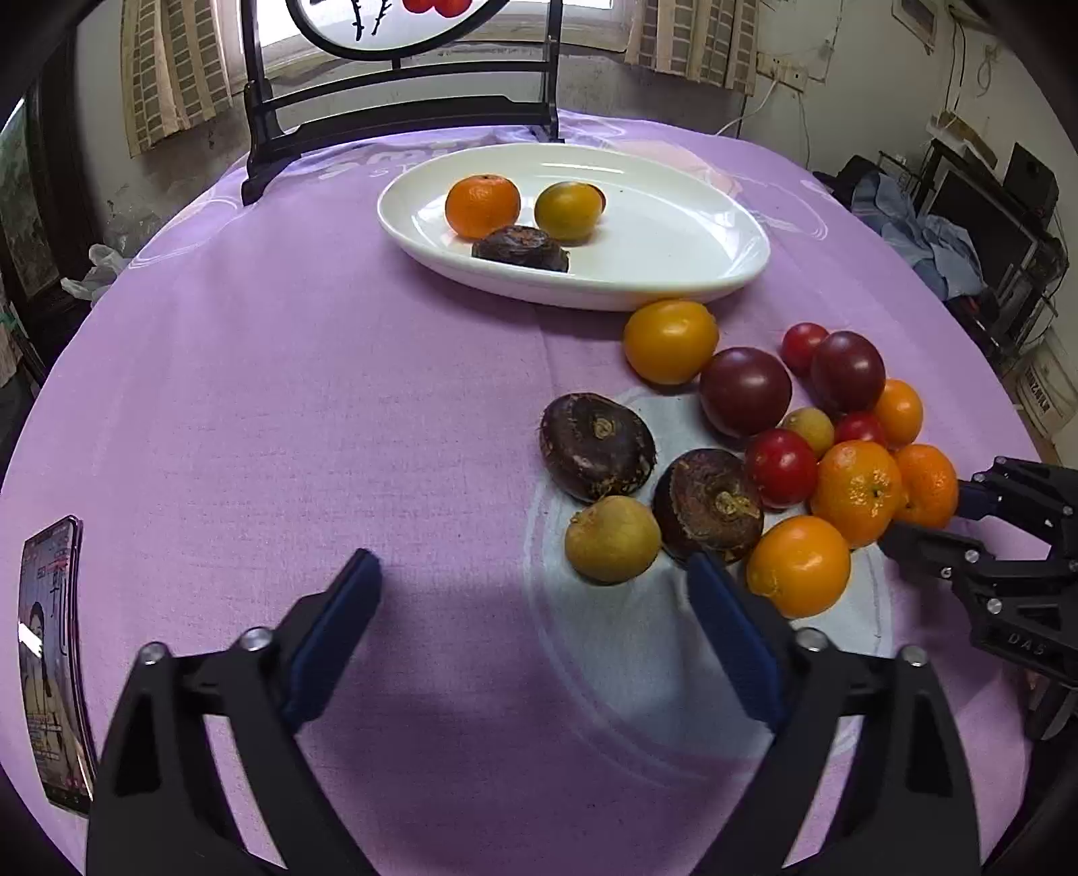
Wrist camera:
Teleop here, how wide is the small yellow fruit so I can set the jaws? Report lengths in mm. No need to be exact. Tell me briefly. About 29 mm, judging by the image.
How far away from the viewer does the dark wooden stand sit? Report lengths in mm. No need to be exact. Answer in a sentence. I'd estimate 348 mm.
Measure the dark wooden stand at x=398, y=115 to the small yellow fruit at x=612, y=540, straight line. Report lengths in mm. No need to be exact. Tell me briefly. ~501 mm
